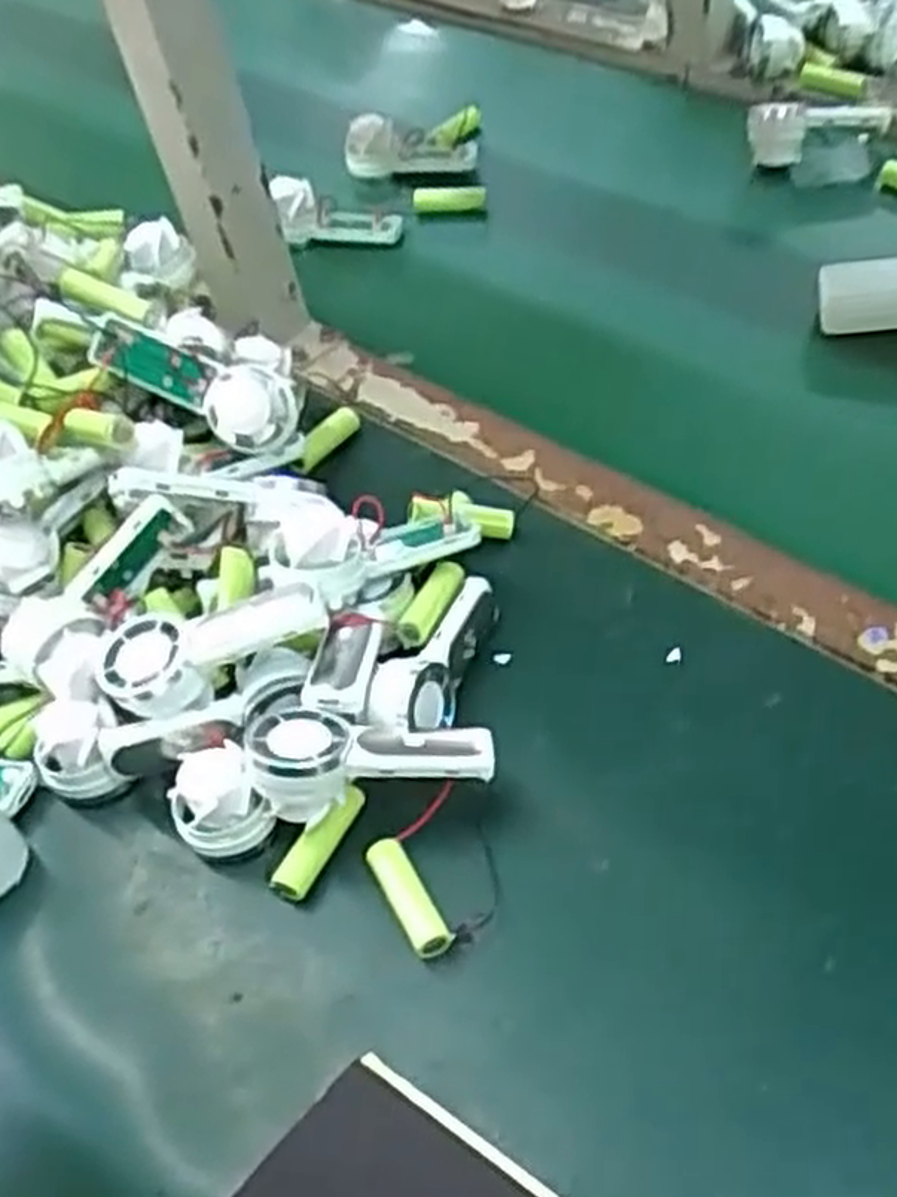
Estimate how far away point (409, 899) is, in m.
0.421
